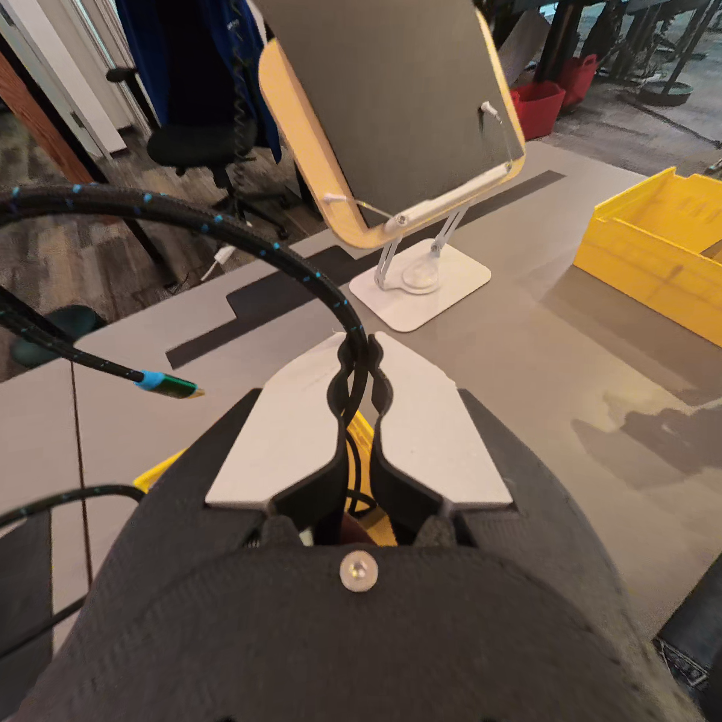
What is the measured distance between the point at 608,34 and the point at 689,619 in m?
4.302

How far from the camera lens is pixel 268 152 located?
2.750 m

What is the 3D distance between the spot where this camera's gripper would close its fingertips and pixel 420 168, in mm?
343

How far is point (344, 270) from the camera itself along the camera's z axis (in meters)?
0.599

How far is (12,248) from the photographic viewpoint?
2.107 m

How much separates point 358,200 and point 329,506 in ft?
1.181

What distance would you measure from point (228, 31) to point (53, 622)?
86.55 inches

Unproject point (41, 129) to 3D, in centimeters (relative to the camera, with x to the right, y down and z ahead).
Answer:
(-181.7, -131.5, 172.1)

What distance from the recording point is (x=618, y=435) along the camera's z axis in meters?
0.371

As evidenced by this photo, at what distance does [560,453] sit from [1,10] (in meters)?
4.315

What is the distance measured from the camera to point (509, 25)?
2.832 m

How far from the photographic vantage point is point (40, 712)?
0.039 m

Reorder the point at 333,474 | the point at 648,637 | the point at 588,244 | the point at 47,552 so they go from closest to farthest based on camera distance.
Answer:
1. the point at 333,474
2. the point at 648,637
3. the point at 47,552
4. the point at 588,244

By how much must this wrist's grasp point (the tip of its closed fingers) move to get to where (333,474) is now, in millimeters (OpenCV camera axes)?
(-6, 37, -73)

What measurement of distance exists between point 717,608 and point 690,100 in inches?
168.26

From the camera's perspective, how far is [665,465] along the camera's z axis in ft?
1.138

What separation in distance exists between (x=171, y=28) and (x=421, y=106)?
1.883 m

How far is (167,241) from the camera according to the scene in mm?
1994

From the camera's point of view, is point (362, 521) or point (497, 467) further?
point (362, 521)

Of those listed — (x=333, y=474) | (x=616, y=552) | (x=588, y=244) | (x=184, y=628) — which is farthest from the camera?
(x=588, y=244)

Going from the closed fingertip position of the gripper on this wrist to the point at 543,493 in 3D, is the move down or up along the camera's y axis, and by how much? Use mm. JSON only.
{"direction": "down", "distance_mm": 39}

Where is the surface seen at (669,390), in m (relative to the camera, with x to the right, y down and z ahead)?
(0.406, 0.039, 0.398)

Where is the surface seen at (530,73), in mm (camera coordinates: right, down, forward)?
(1809, -3074, 3234)

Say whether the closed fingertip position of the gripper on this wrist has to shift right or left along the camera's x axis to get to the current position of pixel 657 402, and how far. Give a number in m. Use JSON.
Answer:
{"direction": "right", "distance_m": 0.382}

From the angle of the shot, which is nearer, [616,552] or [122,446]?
[616,552]

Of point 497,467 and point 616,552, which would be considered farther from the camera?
point 616,552

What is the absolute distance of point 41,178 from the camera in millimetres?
2783
